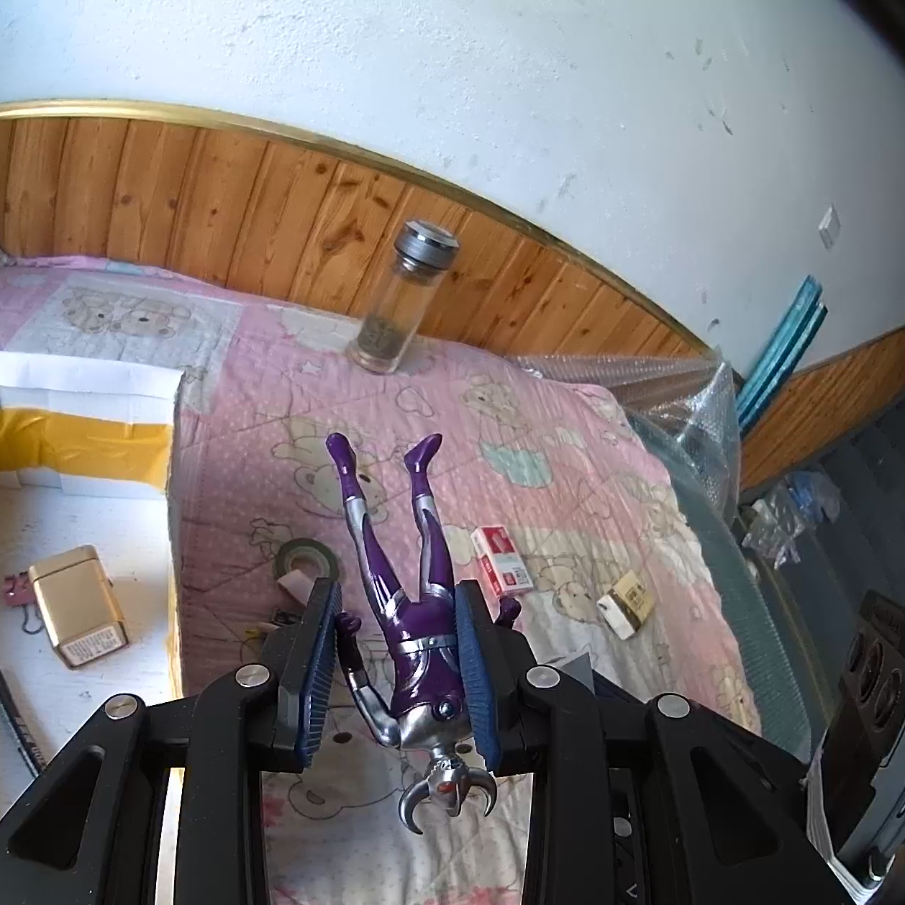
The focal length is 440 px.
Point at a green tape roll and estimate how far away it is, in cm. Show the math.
Pixel: (309, 557)
Edges: (274, 558), (337, 559)
Size in the image = sqrt((337 - 274)^2 + (559 - 558)^2) = 63 px
Real size ≈ 4.6 cm
Depth = focal length * real size / size in the image = 440 * 4.6 / 63 = 32.1 cm
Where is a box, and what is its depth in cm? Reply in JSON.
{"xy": [57, 449], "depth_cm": 23.3}
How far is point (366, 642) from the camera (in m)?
0.298
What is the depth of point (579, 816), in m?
0.044
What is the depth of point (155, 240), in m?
0.458
